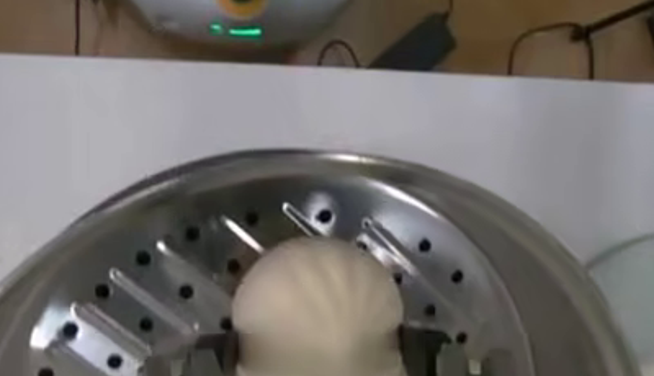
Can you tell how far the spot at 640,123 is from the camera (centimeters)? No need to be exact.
48

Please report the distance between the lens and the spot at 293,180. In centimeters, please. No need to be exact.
25

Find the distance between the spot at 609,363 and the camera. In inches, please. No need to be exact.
10

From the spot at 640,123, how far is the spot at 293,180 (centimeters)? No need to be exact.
37

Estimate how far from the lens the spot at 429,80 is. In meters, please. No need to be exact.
0.43

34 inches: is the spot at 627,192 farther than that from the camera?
no

